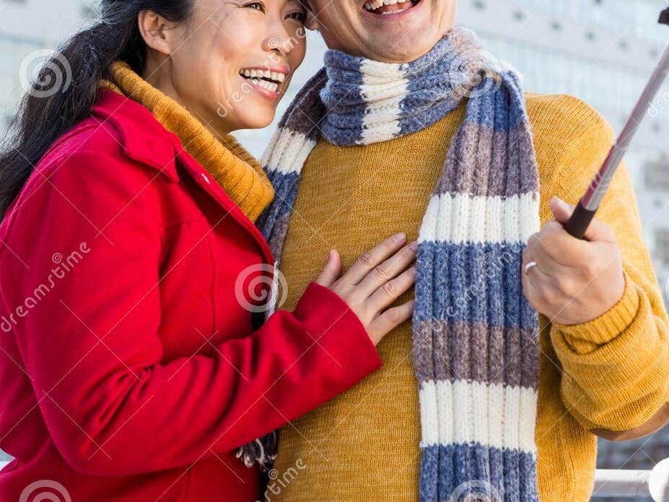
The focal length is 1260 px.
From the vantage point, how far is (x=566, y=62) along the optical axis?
33720 millimetres

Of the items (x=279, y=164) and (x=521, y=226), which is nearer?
(x=521, y=226)

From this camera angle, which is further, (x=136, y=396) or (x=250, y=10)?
(x=250, y=10)

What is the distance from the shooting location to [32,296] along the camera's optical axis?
1.61m

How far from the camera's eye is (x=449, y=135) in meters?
1.86

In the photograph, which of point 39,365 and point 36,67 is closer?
point 39,365

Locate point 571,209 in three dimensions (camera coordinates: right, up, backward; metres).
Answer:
(0.28, 0.05, -1.48)

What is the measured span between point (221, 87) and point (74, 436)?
593 millimetres

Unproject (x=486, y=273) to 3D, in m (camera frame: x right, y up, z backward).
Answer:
(0.21, -0.03, -1.70)

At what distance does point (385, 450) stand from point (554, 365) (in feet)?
0.84

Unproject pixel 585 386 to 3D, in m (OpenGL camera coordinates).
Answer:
(0.32, -0.17, -1.59)

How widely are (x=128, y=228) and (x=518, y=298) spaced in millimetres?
523

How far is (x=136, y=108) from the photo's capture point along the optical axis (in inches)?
69.8

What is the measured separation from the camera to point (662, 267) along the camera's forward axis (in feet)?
117

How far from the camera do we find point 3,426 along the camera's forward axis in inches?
68.8

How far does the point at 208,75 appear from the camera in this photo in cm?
189

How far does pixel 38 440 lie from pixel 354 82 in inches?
27.4

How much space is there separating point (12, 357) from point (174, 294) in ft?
0.78

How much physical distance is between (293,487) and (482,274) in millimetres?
393

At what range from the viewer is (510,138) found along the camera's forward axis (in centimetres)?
179

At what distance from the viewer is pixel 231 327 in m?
1.76
